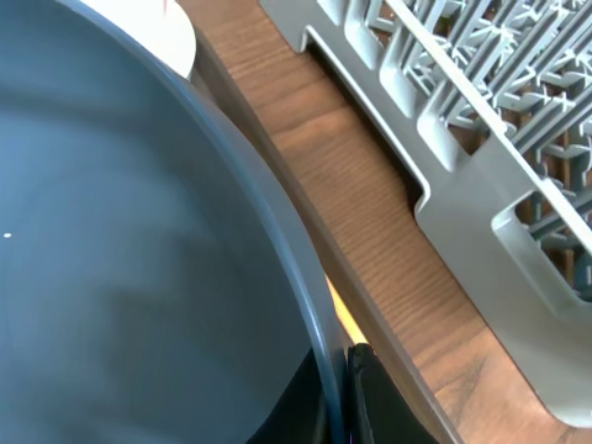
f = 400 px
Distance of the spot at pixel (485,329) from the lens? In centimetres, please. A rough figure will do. 25
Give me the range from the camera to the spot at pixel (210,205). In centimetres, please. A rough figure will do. 11
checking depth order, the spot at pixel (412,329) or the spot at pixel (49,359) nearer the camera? spot at pixel (49,359)
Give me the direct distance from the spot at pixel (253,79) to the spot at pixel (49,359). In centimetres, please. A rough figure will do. 22
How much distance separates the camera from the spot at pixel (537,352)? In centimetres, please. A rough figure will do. 22
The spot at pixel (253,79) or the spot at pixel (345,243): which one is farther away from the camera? spot at pixel (253,79)
